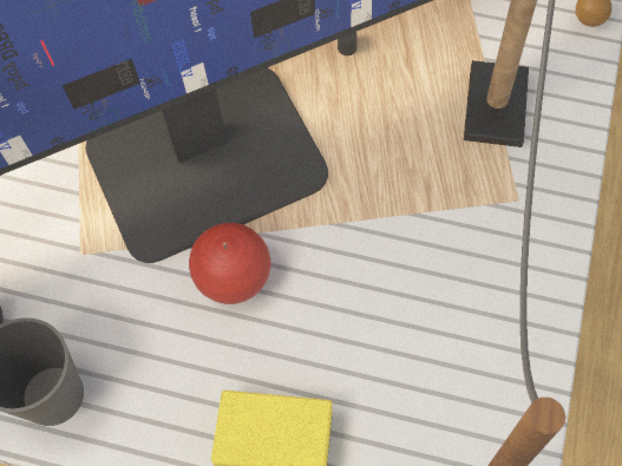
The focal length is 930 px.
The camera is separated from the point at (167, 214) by 37.1 in.
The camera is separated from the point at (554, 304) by 35.4 in.
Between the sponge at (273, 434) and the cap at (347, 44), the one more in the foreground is the sponge.
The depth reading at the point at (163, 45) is 30.7 in.
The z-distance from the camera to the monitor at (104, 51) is 29.7 in.
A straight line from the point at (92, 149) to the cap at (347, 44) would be 11.6 in long.
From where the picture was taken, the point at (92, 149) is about 38.5 in away.
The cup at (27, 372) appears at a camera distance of 34.3 in.
